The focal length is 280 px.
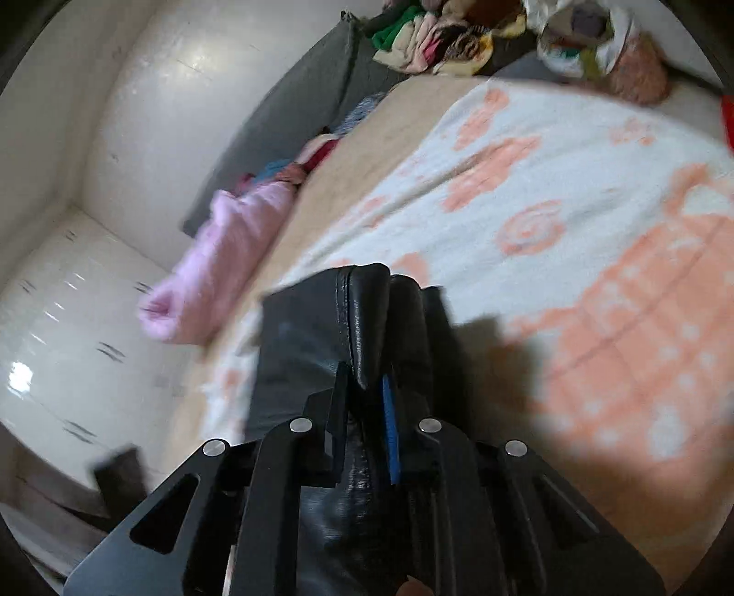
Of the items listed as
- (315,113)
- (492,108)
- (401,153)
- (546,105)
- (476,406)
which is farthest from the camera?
(315,113)

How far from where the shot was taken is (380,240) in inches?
15.80

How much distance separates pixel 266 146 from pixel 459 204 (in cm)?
184.5

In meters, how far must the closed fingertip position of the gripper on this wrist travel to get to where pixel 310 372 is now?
0.054

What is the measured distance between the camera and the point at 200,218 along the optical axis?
200.7 centimetres

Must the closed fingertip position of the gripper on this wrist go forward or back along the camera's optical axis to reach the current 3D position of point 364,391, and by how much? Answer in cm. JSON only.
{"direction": "back", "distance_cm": 2.1}

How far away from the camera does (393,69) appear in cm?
127.7

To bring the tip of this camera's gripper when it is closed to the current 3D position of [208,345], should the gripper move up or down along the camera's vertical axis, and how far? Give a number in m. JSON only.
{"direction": "down", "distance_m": 0.181}

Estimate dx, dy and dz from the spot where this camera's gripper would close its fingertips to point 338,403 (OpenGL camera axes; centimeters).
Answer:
(-1.0, 0.2, 4.0)

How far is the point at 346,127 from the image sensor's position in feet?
4.779

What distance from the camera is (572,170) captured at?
0.609 ft

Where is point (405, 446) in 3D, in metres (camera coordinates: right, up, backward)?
(0.011, -0.040, -0.070)

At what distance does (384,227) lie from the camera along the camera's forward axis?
0.415m

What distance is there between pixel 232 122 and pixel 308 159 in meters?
0.896

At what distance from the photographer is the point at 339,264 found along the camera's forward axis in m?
0.463

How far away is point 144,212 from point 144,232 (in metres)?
0.233

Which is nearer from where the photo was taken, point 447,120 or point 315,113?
point 447,120

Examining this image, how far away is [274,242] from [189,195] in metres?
1.607

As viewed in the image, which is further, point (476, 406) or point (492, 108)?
point (492, 108)

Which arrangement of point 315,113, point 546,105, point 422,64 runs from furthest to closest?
point 315,113 → point 422,64 → point 546,105

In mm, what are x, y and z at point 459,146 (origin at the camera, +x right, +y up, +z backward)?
(144, 237, -367)

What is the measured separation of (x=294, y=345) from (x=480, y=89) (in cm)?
51.3

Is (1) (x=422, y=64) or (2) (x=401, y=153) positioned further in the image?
(1) (x=422, y=64)

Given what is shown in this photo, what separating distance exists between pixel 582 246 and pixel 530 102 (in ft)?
0.931

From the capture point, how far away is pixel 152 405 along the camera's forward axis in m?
1.746

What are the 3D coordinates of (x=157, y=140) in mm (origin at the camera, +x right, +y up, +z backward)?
(-1771, 1367, -1616)

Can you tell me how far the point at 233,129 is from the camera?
1683mm
